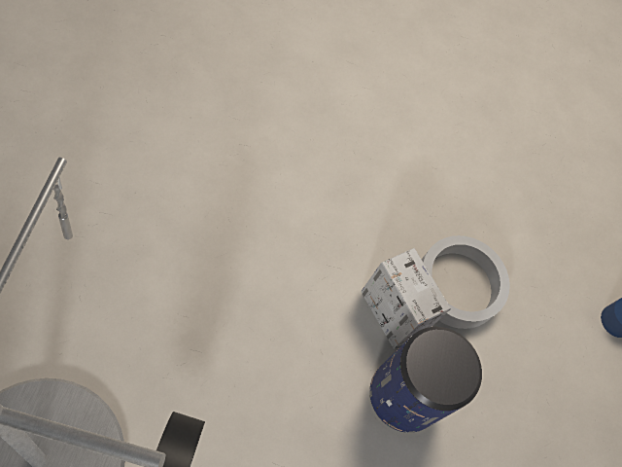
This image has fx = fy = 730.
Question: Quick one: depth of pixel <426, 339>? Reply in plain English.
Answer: It's roughly 63.3 cm from the lens.

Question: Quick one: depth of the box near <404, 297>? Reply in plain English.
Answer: It's 68.1 cm away.

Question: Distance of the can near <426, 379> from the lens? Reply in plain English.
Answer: 61.7 cm, roughly.

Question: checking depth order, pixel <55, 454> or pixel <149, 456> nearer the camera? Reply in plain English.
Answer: Pixel <149, 456> sits closer.

